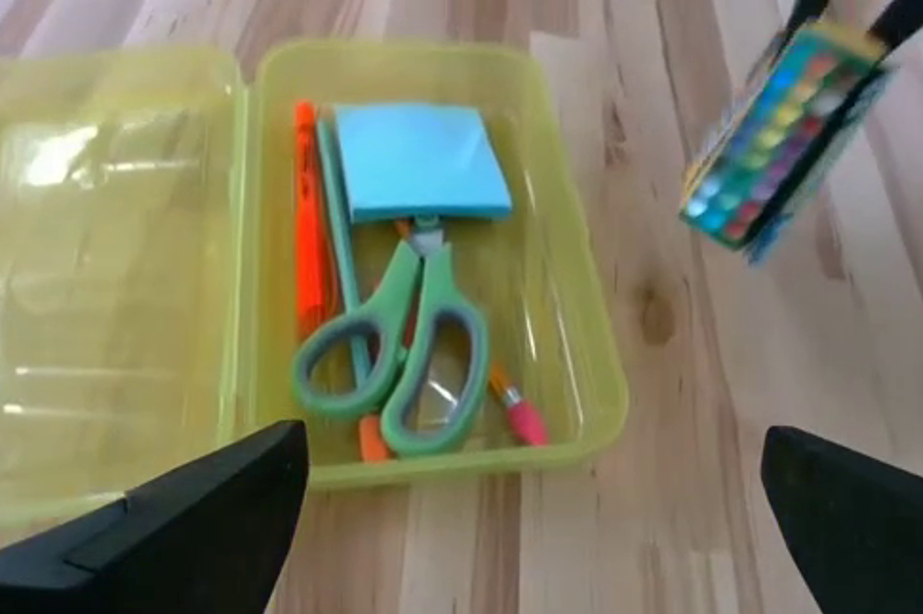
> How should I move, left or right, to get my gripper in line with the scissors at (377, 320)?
left
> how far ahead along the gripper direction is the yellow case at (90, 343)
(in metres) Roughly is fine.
0.14 m
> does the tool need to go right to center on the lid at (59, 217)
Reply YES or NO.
NO
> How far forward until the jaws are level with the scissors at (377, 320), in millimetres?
144 mm
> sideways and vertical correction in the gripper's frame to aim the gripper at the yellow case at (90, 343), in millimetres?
left 174 mm, down 28 mm
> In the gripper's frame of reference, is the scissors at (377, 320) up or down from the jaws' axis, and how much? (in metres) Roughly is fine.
down 0.02 m
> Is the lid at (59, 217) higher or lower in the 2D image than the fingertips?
higher
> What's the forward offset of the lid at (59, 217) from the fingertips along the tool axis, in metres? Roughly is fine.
0.18 m
